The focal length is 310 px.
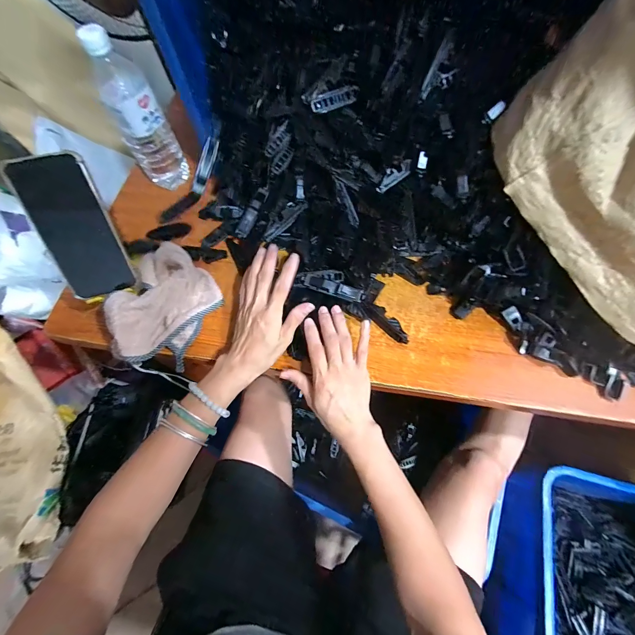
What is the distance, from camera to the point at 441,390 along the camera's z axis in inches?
15.09

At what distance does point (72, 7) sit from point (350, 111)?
1.655 ft

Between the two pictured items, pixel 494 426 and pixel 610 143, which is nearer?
pixel 610 143

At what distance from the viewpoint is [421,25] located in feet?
1.23

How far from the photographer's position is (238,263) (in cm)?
47.2

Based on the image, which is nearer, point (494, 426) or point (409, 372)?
point (409, 372)

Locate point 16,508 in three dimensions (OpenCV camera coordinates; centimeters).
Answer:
(-53.6, 34.0, 54.9)

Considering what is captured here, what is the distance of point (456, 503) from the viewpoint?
1.592 ft

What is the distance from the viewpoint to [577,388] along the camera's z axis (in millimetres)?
379

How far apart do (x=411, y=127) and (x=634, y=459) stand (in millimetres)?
682

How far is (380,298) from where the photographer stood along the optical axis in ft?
1.42

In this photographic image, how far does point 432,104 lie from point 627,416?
0.45 metres

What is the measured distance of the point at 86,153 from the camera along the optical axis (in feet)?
2.34

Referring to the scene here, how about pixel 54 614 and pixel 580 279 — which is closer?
pixel 54 614

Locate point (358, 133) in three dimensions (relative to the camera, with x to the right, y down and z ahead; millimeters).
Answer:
(56, -254, 425)

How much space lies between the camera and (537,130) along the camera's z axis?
33.0cm

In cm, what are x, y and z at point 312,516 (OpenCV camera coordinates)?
(-0.9, 33.0, 51.3)

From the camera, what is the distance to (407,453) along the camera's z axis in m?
0.83

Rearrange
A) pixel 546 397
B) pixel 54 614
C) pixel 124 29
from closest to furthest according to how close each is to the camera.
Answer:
pixel 54 614 < pixel 546 397 < pixel 124 29

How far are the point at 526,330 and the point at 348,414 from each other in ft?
0.82

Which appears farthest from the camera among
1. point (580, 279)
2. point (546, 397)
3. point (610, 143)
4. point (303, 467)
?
point (303, 467)

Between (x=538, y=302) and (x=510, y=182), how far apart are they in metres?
0.15

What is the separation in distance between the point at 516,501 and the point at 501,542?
0.10m
